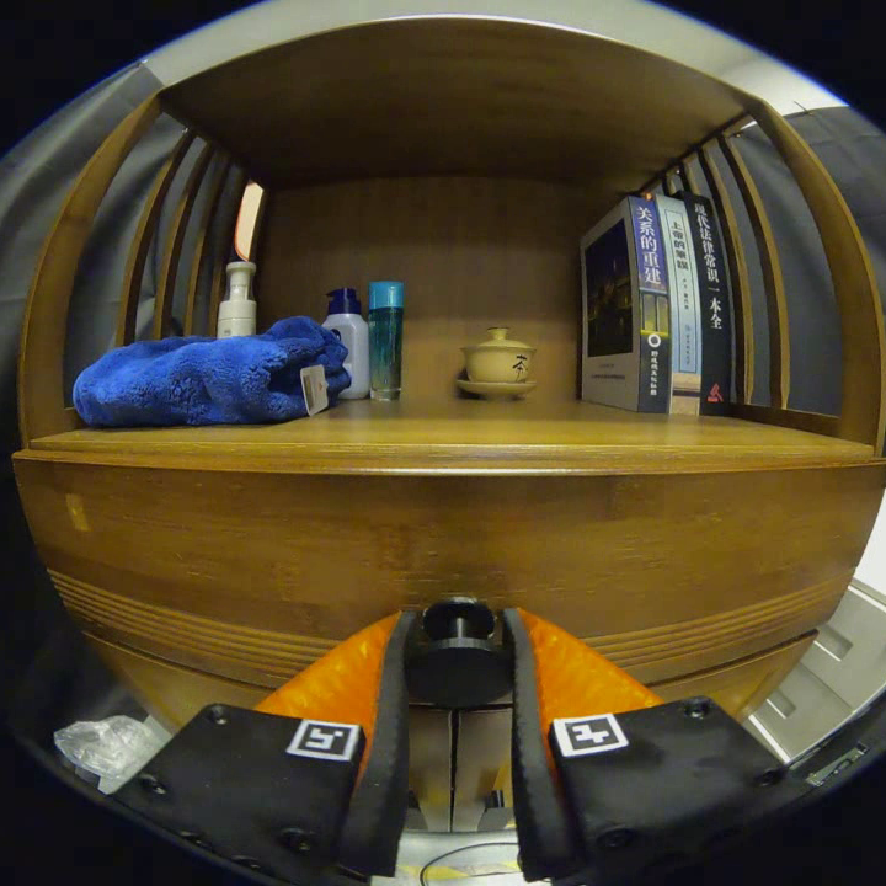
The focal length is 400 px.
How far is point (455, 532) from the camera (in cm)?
14.9
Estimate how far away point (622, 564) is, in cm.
15.5
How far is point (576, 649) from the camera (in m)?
0.11
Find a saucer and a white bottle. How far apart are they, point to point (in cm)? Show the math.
Saucer: pixel (494, 389), depth ≈ 42.5 cm
White bottle: pixel (346, 321), depth ≈ 40.8 cm
Offset across the image ≈ 18.4 cm
Depth offset = 42.5 - 40.8 = 1.7 cm
Total distance = sqrt(offset across the image^2 + depth offset^2) = sqrt(18.4^2 + 1.7^2) = 18.5 cm
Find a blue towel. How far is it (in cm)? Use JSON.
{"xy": [193, 379], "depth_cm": 18.6}
